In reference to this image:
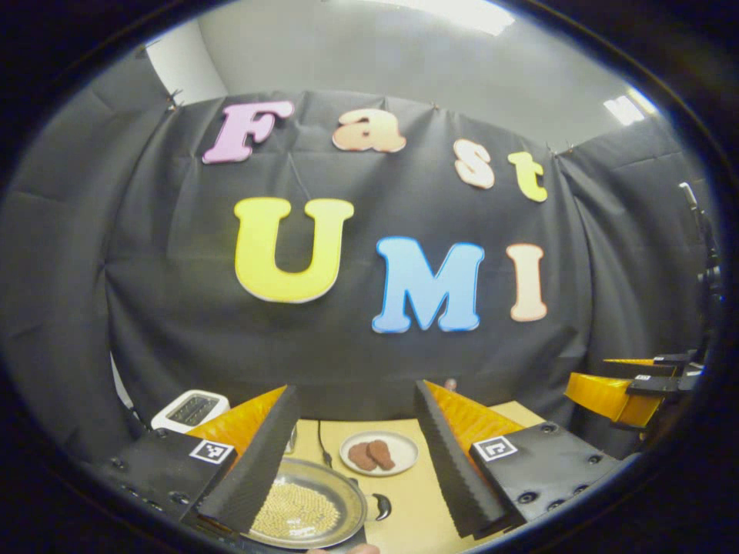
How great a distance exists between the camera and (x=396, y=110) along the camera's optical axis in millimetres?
795

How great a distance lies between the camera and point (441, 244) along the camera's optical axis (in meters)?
0.739

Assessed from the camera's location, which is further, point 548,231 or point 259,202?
point 548,231

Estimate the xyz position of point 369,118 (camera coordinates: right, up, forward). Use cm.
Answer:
(1.6, 70.1, 76.9)

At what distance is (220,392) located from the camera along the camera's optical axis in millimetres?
557

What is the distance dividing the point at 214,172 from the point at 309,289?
543 millimetres

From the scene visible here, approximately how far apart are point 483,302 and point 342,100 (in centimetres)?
102.9

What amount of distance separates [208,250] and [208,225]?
8.9 cm

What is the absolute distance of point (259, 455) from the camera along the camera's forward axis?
68 millimetres

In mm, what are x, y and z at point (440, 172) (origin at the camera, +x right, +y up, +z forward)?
(256, 413, 767)

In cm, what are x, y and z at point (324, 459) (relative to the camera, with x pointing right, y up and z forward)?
(-10.0, -51.7, 44.2)

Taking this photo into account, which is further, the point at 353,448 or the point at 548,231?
the point at 548,231

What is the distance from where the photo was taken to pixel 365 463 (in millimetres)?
427

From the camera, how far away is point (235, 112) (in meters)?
0.655

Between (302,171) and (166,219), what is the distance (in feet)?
1.557

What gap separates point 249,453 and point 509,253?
0.907 m

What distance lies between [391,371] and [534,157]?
4.259 feet

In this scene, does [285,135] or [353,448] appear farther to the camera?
[285,135]

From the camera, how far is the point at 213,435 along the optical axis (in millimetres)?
72

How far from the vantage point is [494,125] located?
0.873 m

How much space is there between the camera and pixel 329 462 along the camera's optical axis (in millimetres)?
426
